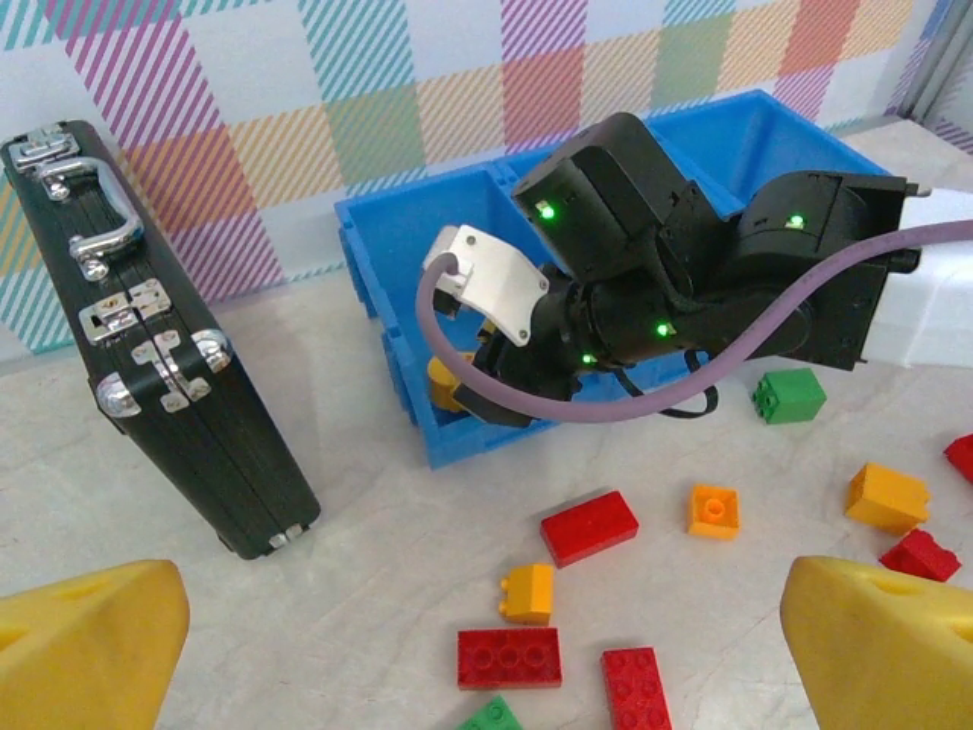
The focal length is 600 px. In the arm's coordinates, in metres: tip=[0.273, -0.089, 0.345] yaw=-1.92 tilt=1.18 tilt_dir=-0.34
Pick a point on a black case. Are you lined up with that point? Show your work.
Black case: pixel (167, 379)
Spot straight below the gripper: below the image
Error right in the image ~ -0.152 m
Error up in the image ~ 0.149 m
Image right, in the arm's axes = (cos(yaw), sin(yaw)) = (cos(-1.92), sin(-1.92)) = (-0.342, -0.940)
Image up, in the arm's axes = (-sin(yaw), cos(yaw)) = (0.940, -0.342)
Move = error right * image right + error up * image up = -0.152 * (-0.342, -0.940) + 0.149 * (0.940, -0.342) = (0.192, 0.092) m
New position = tip + move = (0.273, -0.089) + (0.192, 0.092) = (0.465, 0.003) m
Length of the move = sqrt(0.192**2 + 0.092**2) = 0.213 m
Lined up (within 0.02 m)? 0.213 >= 0.02, so no
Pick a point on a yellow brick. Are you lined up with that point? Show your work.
Yellow brick: pixel (528, 586)
Spot straight below the gripper: below the image
Error right in the image ~ 0.019 m
Error up in the image ~ 0.117 m
Image right, in the arm's axes = (cos(yaw), sin(yaw)) = (cos(-1.92), sin(-1.92)) = (-0.342, -0.940)
Image up, in the arm's axes = (-sin(yaw), cos(yaw)) = (0.940, -0.342)
Move = error right * image right + error up * image up = 0.019 * (-0.342, -0.940) + 0.117 * (0.940, -0.342) = (0.103, -0.058) m
New position = tip + move = (0.273, -0.089) + (0.103, -0.058) = (0.376, -0.147) m
Length of the move = sqrt(0.103**2 + (-0.058)**2) = 0.118 m
Lined up (within 0.02 m)? 0.118 >= 0.02, so no
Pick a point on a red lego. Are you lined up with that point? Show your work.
Red lego: pixel (583, 531)
Spot straight below the gripper: below the image
Error right in the image ~ 0.061 m
Error up in the image ~ 0.159 m
Image right, in the arm's axes = (cos(yaw), sin(yaw)) = (cos(-1.92), sin(-1.92)) = (-0.342, -0.940)
Image up, in the arm's axes = (-sin(yaw), cos(yaw)) = (0.940, -0.342)
Move = error right * image right + error up * image up = 0.061 * (-0.342, -0.940) + 0.159 * (0.940, -0.342) = (0.129, -0.112) m
New position = tip + move = (0.273, -0.089) + (0.129, -0.112) = (0.402, -0.201) m
Length of the move = sqrt(0.129**2 + (-0.112)**2) = 0.171 m
Lined up (within 0.02 m)? 0.171 >= 0.02, so no
